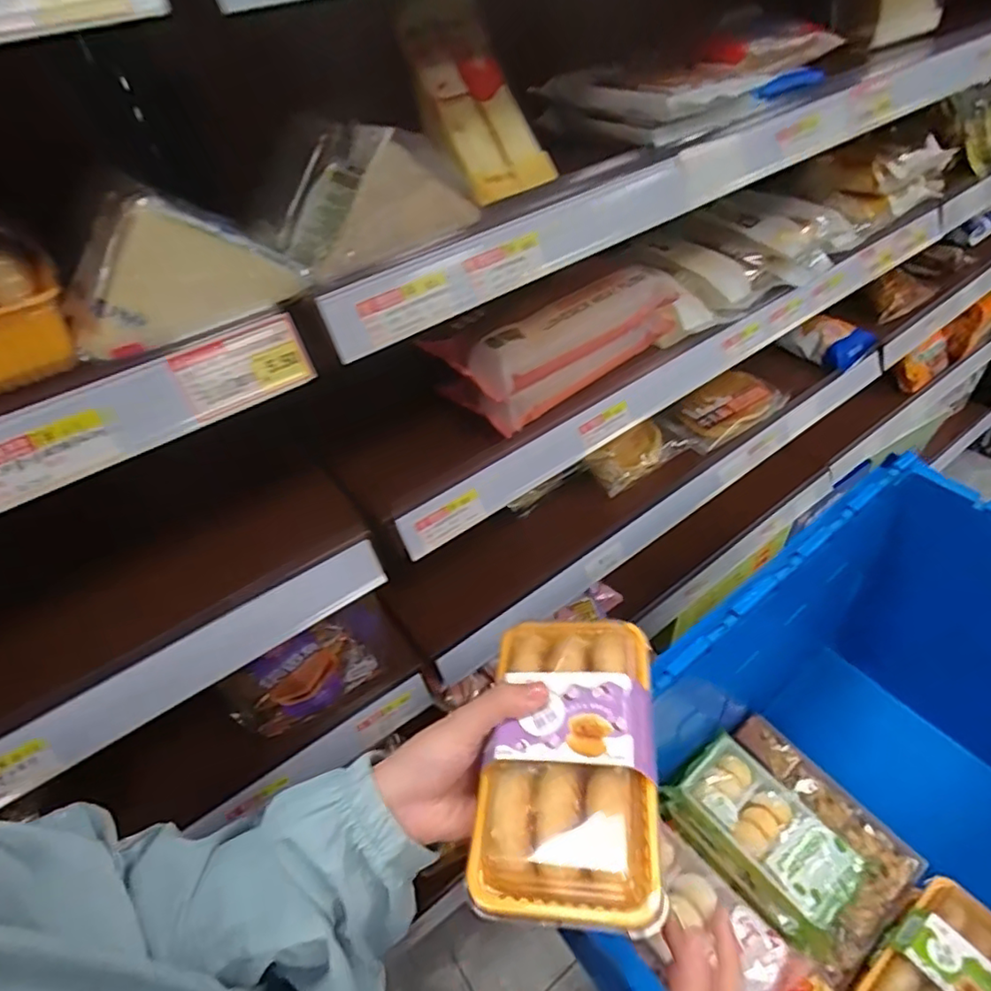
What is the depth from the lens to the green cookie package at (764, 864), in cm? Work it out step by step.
Edge pixels: (663, 787), (832, 945)
Physical size parallel to the image plane ≈ 23.5 cm
Size in the image = sqrt((832 - 663)^2 + (945 - 787)^2) = 231 px
Focal length ≈ 580 px
Distance from the camera = focal length * physical size / size in the image = 580 * 23.5 / 231 = 59.0 cm
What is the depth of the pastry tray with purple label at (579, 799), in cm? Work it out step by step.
Edge pixels: (571, 620), (571, 929)
Physical size parallel to the image plane ≈ 16.4 cm
Size in the image = 929 - 620 = 309 px
Distance from the camera = focal length * physical size / size in the image = 580 * 16.4 / 309 = 30.8 cm
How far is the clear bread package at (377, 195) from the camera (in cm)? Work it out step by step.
Edge pixels: (283, 216), (480, 215)
Physical size parallel to the image plane ≈ 12.4 cm
Size in the image = sqrt((480 - 283)^2 + (216 - 215)^2) = 197 px
Distance from the camera = focal length * physical size / size in the image = 580 * 12.4 / 197 = 36.5 cm
